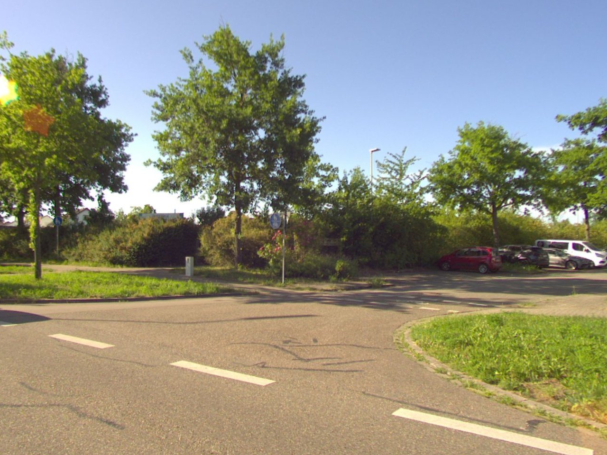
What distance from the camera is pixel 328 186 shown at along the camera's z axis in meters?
27.7

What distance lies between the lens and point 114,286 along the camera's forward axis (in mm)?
14637

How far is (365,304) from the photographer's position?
13553 mm

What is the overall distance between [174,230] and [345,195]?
32.5 ft

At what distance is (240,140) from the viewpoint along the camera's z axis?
709 inches

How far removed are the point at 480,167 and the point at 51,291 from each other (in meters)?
26.2

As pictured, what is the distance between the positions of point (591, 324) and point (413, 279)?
14923mm

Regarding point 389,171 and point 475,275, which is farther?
point 389,171

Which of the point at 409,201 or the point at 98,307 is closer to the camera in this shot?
the point at 98,307

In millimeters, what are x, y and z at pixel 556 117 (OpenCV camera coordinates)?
(7371, -3127, 14886)

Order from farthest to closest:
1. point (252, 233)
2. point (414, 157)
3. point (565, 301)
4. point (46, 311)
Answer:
point (414, 157) > point (252, 233) > point (565, 301) > point (46, 311)

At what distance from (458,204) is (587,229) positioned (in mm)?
20902

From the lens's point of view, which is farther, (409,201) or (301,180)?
(409,201)

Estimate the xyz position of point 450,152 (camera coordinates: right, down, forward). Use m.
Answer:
(9.77, -4.89, 33.25)

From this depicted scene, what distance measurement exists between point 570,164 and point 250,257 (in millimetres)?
29634

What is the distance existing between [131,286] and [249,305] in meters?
4.64

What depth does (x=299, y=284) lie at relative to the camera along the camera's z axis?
19.3 metres

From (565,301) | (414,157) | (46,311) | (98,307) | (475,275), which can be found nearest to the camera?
(46,311)

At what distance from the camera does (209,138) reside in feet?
59.0

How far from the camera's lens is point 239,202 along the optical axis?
18822 millimetres

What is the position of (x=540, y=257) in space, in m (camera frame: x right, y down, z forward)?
(14.83, 1.85, 31.90)

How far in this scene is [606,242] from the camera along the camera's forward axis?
169 feet

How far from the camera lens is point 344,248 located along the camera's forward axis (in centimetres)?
2701
